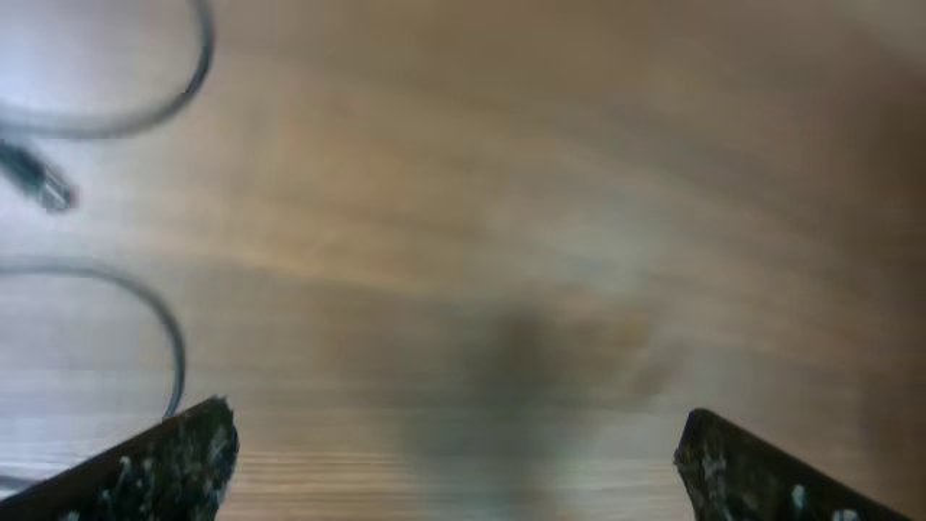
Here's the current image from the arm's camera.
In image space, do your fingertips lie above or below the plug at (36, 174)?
Below.
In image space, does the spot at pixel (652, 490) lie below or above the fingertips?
Below.
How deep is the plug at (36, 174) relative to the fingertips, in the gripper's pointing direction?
Approximately 6.5 in.
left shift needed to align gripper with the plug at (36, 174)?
yes
